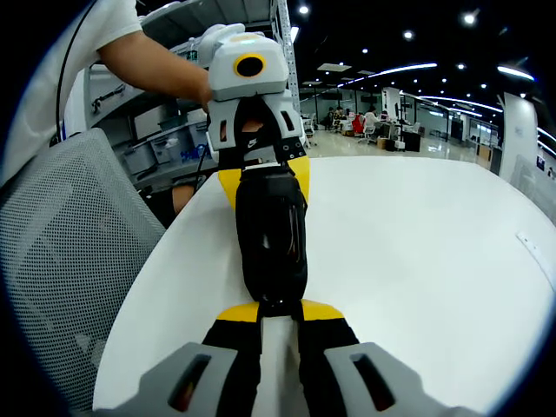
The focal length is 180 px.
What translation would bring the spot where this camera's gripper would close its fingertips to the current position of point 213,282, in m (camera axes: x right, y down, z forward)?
(-0.065, -0.002, 0.023)

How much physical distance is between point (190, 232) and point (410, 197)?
0.336 m

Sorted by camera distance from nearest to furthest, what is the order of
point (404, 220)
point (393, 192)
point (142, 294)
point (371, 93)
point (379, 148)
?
point (142, 294), point (404, 220), point (393, 192), point (379, 148), point (371, 93)

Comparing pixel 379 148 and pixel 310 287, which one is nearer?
pixel 310 287

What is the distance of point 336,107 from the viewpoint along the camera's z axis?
16.913 feet

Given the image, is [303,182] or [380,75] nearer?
[303,182]

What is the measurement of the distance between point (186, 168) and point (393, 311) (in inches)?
42.46

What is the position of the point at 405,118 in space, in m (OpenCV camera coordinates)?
(3.812, -2.988, 4.130)

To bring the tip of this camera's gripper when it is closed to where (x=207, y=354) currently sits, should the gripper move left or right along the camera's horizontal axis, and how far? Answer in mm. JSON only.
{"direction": "left", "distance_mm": 31}

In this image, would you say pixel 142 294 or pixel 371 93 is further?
pixel 371 93

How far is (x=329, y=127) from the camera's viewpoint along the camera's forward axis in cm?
542.1

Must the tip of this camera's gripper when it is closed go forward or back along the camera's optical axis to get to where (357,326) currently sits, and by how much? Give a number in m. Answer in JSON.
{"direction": "back", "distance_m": 0.024}

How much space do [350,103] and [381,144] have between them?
227.8cm

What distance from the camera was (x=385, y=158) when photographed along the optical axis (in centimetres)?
45.2

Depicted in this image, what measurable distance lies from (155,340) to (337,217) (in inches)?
9.11

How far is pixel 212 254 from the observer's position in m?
0.182

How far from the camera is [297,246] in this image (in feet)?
0.367

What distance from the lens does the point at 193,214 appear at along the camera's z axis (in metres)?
0.269

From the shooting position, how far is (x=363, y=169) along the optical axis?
0.372 meters

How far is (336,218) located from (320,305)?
0.457ft

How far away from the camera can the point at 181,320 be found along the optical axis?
113 millimetres

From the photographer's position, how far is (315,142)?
4.475 m

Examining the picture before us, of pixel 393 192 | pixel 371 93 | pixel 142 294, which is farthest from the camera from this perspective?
pixel 371 93

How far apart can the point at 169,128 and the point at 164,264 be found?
4.453ft

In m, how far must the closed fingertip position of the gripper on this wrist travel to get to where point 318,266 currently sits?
0.045

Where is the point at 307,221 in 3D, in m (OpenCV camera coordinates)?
(0.032, 0.008, 0.218)

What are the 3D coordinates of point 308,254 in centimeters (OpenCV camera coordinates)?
(2.6, 3.7, 17.0)
